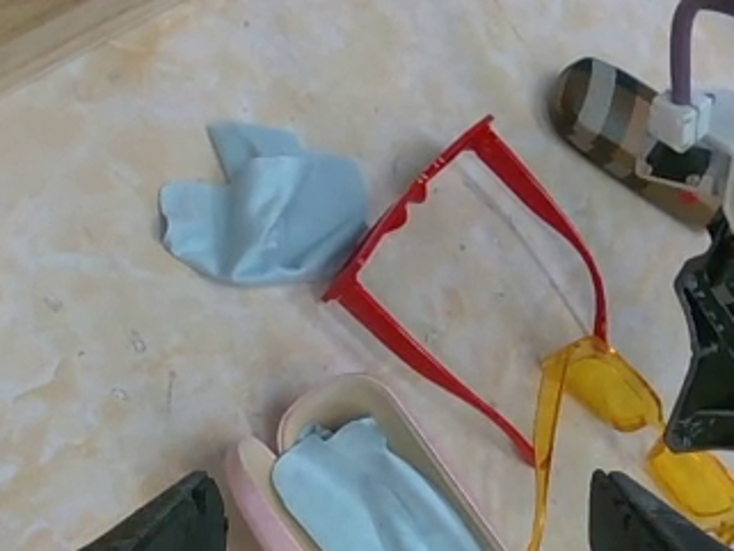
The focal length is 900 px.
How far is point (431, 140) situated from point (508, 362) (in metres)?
0.14

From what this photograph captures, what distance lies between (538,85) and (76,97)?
0.30 meters

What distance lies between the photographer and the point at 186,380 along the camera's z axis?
39.5 cm

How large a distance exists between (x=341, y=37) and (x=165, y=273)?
193mm

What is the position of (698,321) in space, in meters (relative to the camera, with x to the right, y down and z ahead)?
(0.149, 0.021, 0.395)

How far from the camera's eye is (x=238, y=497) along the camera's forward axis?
14.36 inches

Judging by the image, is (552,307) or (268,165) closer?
(268,165)

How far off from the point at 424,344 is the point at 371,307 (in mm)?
55

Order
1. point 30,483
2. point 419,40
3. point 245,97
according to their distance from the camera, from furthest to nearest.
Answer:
point 419,40
point 245,97
point 30,483

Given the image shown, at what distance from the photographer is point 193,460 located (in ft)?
1.25

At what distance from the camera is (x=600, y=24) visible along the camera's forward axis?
660 mm

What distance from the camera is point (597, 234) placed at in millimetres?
568

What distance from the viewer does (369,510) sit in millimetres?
392

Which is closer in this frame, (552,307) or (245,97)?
(245,97)

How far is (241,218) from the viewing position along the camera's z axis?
0.42 m

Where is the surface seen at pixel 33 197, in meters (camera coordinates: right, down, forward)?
(-0.144, -0.032, 0.396)

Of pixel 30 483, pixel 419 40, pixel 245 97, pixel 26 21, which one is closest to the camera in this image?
pixel 30 483

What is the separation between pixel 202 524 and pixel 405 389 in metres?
0.32

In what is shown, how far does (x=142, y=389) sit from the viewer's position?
1.258 feet

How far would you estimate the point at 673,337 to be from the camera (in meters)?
0.56

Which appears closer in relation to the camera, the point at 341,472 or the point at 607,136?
the point at 341,472

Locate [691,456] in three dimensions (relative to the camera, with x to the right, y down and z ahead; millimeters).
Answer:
(182, 101, 486)

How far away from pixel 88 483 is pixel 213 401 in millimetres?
66
